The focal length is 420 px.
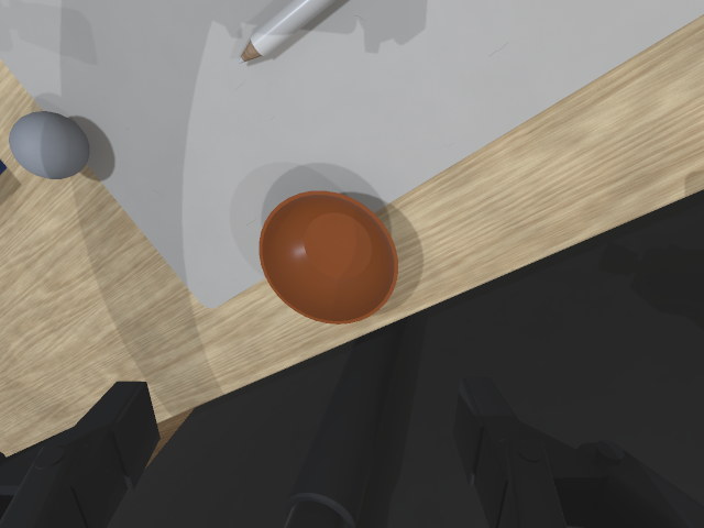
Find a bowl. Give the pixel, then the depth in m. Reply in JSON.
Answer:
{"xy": [328, 257], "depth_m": 0.369}

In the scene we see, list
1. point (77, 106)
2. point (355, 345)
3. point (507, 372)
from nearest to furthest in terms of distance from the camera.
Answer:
point (77, 106) < point (507, 372) < point (355, 345)

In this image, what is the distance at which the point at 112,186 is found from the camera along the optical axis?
0.40m

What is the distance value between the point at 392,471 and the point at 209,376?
31.2cm

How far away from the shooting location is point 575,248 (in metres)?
0.86

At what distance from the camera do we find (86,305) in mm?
482

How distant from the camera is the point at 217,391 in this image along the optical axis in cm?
48.6

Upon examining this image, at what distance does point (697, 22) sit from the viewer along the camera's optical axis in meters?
0.25

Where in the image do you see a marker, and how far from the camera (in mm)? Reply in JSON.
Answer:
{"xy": [282, 26], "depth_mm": 289}

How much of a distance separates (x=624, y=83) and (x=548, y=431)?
413 mm

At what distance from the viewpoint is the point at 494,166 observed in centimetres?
30.9

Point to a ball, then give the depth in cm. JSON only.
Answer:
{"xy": [48, 145], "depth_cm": 34.1}

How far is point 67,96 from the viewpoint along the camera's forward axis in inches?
14.66

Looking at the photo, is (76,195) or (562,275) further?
(562,275)

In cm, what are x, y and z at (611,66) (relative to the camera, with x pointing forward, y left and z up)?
(26.5, -16.3, 12.5)

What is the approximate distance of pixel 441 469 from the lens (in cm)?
56.4

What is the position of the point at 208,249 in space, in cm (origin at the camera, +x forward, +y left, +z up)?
(40.3, 13.8, 1.4)

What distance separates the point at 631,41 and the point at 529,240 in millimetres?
140

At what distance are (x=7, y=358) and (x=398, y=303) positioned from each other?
1.794ft

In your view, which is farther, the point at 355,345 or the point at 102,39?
the point at 355,345
